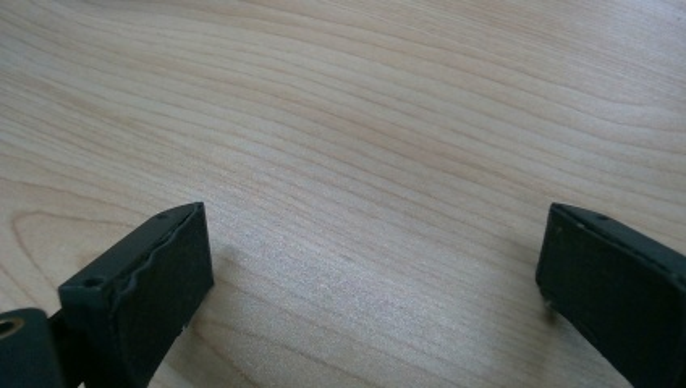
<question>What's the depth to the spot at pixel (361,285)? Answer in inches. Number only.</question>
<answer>4</answer>
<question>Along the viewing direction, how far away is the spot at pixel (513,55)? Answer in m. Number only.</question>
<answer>0.13</answer>
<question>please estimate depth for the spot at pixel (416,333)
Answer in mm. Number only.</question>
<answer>89</answer>
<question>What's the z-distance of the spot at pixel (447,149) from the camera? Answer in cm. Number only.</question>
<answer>11</answer>
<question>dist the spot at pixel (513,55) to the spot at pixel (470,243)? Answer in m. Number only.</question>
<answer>0.08</answer>
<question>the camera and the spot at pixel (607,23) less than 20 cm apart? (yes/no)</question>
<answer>Yes.</answer>
